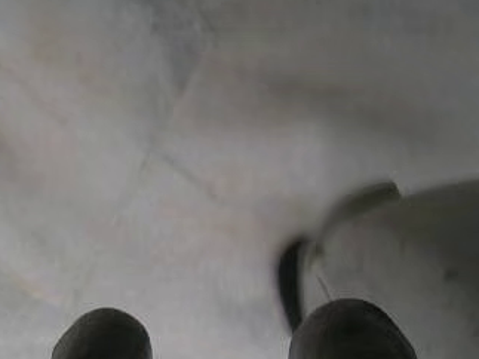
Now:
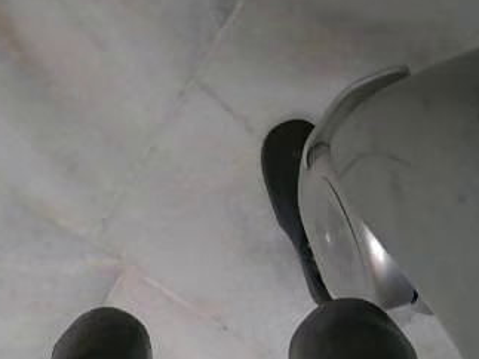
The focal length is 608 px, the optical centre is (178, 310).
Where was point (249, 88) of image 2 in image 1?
[210, 155]
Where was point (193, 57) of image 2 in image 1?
[153, 129]
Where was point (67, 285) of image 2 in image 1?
[44, 356]
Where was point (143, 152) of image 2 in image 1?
[110, 222]
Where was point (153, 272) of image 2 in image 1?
hidden
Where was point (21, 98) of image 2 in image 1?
out of view
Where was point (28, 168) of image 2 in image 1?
out of view
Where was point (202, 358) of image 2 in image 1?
out of view
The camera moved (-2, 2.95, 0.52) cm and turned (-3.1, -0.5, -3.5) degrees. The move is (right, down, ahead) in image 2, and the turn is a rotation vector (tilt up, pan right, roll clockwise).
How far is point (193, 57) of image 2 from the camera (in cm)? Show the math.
Same point in image 1: (153, 129)
Lens distortion: small
Without the rotation = (153, 129) rotated by (3.1, 0.5, 3.5) degrees = (170, 92)
Shift in y = 92 − 57 = 35 px
Pixels from centre = 92 − 310 = -218 px
Depth = (focal length × move down − pixels from centre × move ahead) ÷ shift = (608 × 2.95 − (-218) × 0.52) ÷ 35 = (1793.6 − (-113.36)) ÷ 35 = 1906.96 ÷ 35 = 54.5 cm
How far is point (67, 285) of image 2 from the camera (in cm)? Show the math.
Same point in image 1: (44, 356)
Lens distortion: small
Without the rotation = (44, 356) rotated by (3.1, 0.5, 3.5) degrees = (48, 315)
Shift in y = 315 − 285 = 30 px
Pixels from centre = 315 − 310 = 5 px
Depth = (focal length × move down − pixels from centre × move ahead) ÷ shift = (608 × 2.95 − 5 × 0.52) ÷ 30 = (1793.6 − 2.6) ÷ 30 = 1791 ÷ 30 = 59.7 cm
